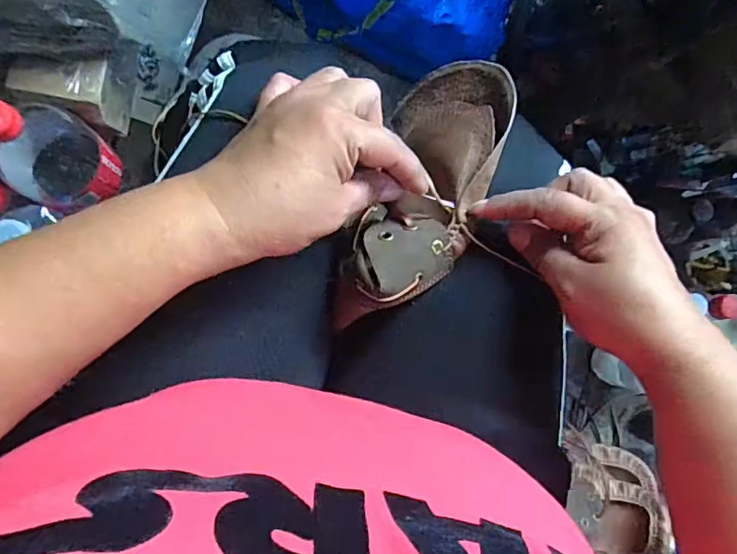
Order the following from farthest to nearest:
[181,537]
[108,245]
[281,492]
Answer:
[108,245], [281,492], [181,537]

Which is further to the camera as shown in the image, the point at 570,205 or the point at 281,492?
the point at 570,205

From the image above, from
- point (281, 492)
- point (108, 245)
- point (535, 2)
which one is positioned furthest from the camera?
point (535, 2)

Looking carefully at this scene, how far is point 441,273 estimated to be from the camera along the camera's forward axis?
1.067 ft

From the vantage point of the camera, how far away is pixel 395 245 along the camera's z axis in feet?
1.01

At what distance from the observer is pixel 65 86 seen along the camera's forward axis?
512 millimetres

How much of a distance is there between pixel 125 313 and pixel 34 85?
1.332ft

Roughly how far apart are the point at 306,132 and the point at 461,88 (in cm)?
14.6

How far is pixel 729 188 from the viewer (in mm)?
766

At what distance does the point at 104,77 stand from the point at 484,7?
445 mm

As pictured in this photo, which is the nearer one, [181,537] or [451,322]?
[181,537]

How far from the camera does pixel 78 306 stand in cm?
21.2

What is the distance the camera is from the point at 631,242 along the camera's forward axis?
272mm

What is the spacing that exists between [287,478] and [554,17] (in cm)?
72.8

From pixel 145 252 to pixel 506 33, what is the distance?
2.382ft

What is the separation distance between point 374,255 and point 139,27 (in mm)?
389

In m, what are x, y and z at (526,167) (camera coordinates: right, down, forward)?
(0.117, -0.081, 0.385)

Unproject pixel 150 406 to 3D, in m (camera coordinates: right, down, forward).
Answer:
(-0.107, 0.063, 0.254)

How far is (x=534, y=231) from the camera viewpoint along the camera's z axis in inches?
12.22

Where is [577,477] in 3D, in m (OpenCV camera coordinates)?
(0.253, 0.243, 0.629)

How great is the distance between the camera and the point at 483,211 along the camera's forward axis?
0.31 m

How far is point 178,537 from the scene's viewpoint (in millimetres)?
146

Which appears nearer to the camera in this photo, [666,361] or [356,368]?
[666,361]
